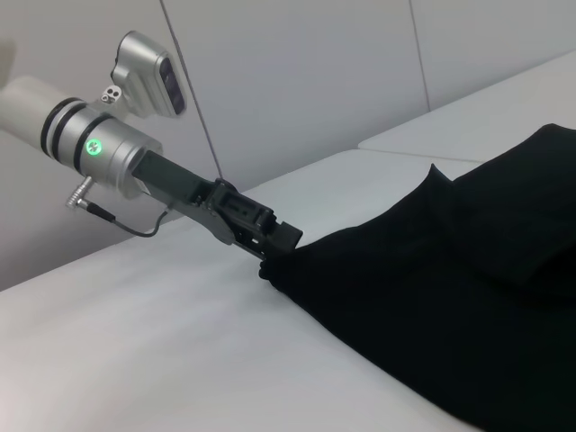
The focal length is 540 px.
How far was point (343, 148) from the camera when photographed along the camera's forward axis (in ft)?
3.053

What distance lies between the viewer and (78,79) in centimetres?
74.1

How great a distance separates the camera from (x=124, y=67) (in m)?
0.498

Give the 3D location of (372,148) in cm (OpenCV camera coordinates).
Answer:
(12.0, -10.6, 83.2)

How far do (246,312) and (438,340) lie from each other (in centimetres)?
16.5

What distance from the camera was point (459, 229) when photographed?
47.7 centimetres

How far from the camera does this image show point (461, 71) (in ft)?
3.238

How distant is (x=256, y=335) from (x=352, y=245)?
141 mm

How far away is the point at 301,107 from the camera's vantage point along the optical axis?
0.882 meters

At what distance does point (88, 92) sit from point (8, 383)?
17.10 inches

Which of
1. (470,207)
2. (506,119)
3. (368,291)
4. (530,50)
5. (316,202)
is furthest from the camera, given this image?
(530,50)

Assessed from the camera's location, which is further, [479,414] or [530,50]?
[530,50]

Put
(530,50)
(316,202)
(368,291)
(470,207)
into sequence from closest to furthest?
1. (368,291)
2. (470,207)
3. (316,202)
4. (530,50)

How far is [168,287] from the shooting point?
1.764ft

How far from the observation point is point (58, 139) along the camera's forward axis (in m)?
0.457

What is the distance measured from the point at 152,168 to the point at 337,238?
0.609ft

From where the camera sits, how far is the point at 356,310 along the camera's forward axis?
39.7cm

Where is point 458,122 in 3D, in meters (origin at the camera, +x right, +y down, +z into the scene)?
(0.249, -0.142, 0.827)

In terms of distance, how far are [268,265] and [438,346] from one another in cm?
20.6

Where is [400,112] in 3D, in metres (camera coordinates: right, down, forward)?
(0.188, -0.183, 0.959)

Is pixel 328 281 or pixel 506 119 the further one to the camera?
pixel 506 119

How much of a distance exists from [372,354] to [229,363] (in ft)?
0.334

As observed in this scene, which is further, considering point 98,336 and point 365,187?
point 365,187
